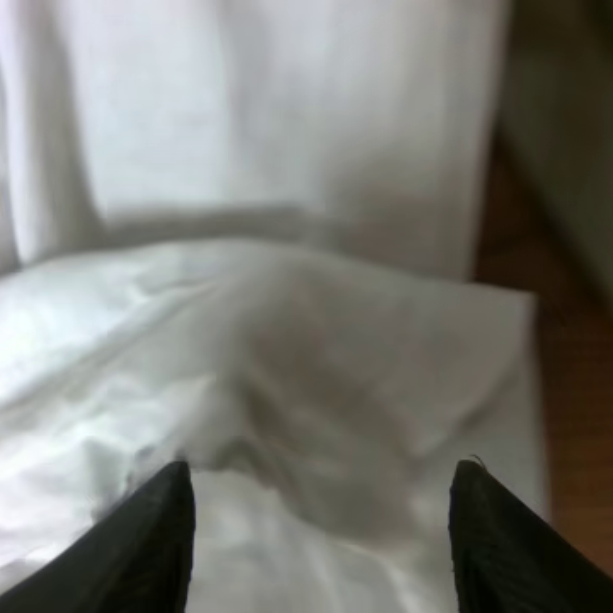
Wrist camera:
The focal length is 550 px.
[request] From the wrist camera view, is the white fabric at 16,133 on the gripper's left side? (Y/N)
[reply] Y.
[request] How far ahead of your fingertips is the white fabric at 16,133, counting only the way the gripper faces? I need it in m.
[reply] 0.080 metres.
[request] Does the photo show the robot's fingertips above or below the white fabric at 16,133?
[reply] Below.
